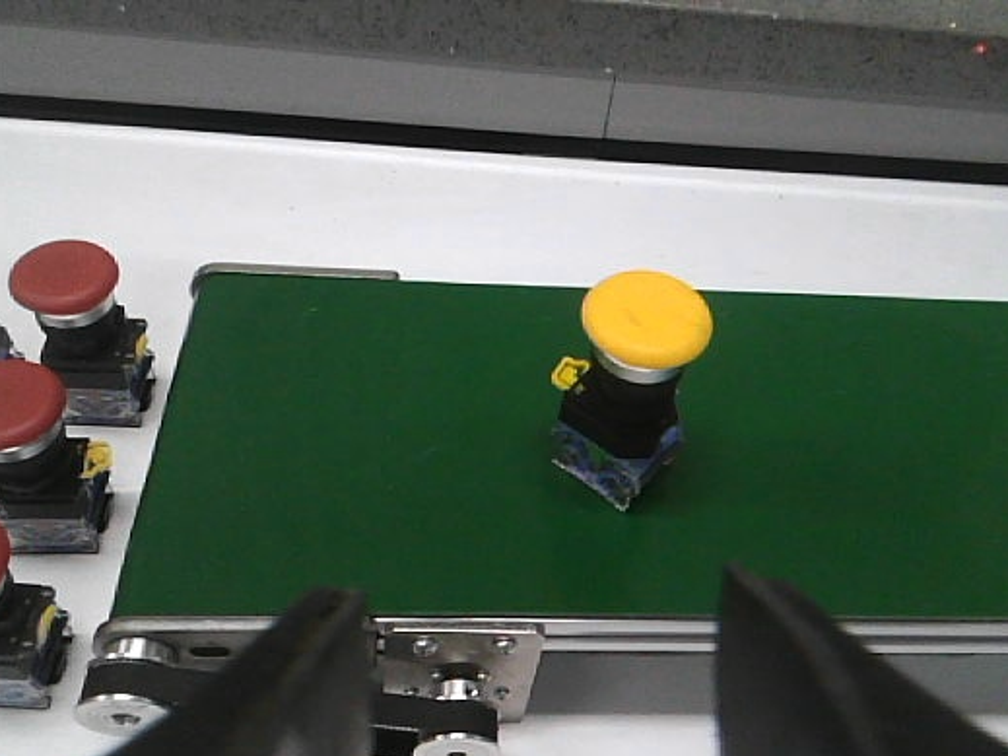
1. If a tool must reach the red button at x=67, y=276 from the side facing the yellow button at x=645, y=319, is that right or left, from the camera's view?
right
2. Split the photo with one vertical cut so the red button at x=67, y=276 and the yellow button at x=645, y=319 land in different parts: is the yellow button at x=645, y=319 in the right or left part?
right
